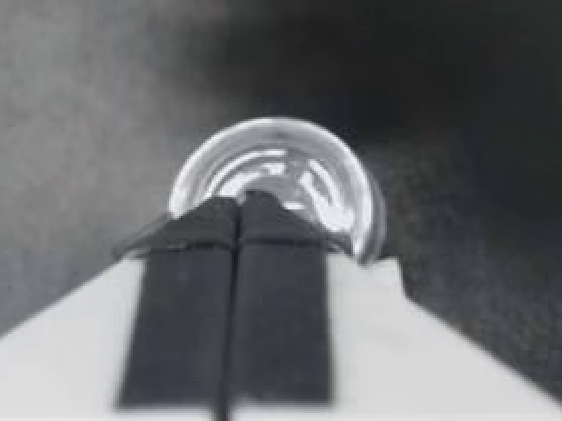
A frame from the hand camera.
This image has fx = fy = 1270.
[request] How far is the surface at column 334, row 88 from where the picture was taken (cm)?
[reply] Estimated at 31.6 cm.
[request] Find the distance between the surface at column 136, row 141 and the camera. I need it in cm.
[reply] The depth is 31.7 cm.
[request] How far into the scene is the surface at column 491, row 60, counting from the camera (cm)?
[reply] It's about 31.3 cm away.
